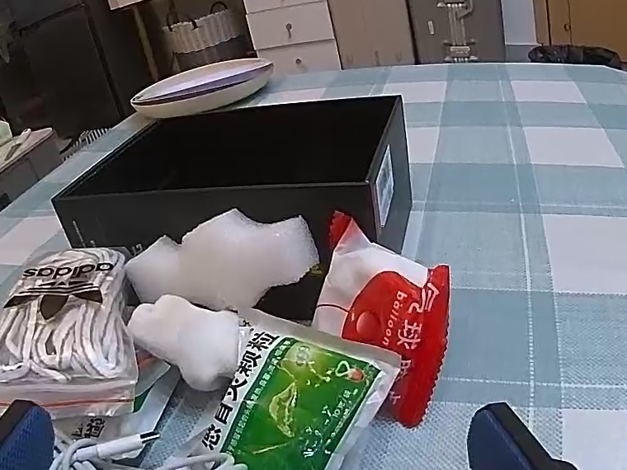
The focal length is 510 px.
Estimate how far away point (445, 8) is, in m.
1.769
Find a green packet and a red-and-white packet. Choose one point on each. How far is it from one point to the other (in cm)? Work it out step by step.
Green packet: at (302, 397), depth ≈ 17.0 cm
Red-and-white packet: at (384, 300), depth ≈ 19.6 cm
Gap in the image plane ≈ 4.7 cm
Depth gap = 19.6 − 17.0 = 2.6 cm
Total distance = √(gap in the image plane² + depth gap²) = √(4.7² + 2.6²) = 5.4 cm
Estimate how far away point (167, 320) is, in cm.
21.0
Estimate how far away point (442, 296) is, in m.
0.189
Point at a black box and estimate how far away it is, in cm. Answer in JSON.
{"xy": [298, 158], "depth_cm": 36.2}
